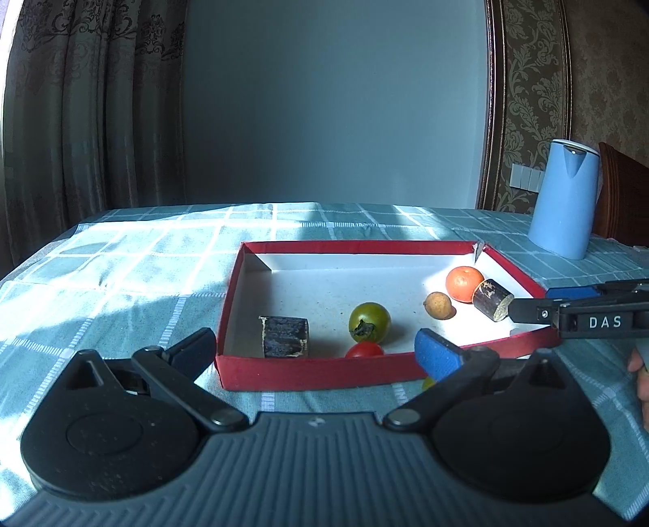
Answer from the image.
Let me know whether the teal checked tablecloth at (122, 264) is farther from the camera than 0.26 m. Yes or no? yes
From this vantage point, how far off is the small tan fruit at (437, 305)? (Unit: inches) around 10.3 in
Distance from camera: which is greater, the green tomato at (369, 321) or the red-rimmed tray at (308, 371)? the green tomato
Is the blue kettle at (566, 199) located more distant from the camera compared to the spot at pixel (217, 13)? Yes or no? no
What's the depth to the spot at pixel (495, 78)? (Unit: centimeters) around 79.9 cm
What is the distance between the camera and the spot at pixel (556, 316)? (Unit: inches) around 6.1 in
